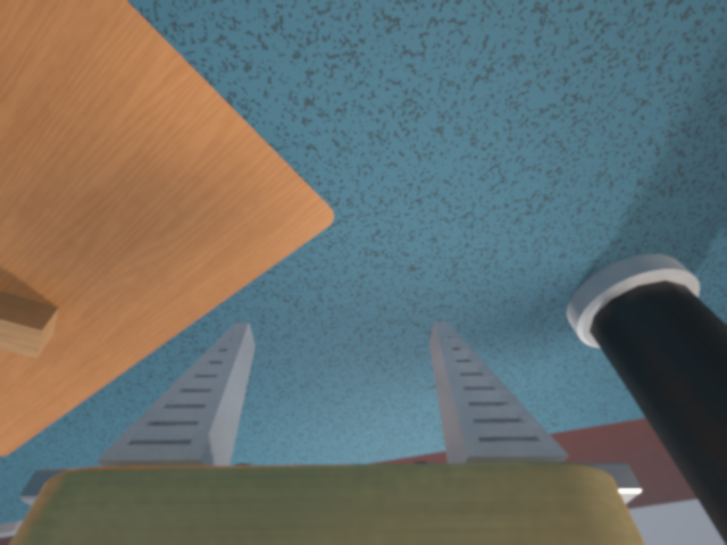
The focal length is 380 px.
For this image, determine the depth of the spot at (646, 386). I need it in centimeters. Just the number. 24.1
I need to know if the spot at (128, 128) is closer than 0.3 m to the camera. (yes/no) yes
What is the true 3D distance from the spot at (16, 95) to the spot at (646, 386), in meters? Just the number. 0.387
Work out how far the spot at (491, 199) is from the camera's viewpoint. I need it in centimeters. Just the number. 23.9
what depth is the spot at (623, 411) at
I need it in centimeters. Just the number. 44.3
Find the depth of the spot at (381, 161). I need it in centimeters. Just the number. 21.7
